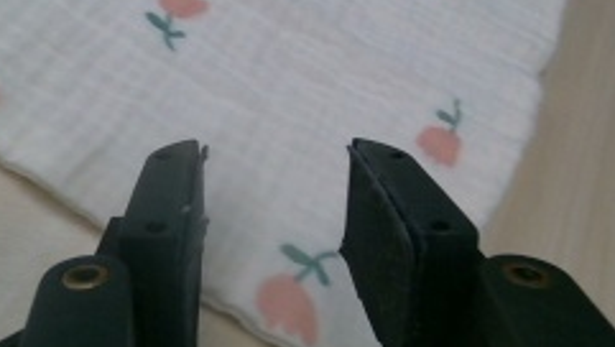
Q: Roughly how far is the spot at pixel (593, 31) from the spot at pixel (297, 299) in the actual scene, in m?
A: 0.182m
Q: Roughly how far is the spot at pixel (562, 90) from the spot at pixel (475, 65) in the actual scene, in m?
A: 0.035m
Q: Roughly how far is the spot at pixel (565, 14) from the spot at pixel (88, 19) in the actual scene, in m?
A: 0.194m
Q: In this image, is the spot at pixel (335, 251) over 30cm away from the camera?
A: No
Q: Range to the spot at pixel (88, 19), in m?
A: 0.157m
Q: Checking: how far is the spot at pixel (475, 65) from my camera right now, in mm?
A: 208mm
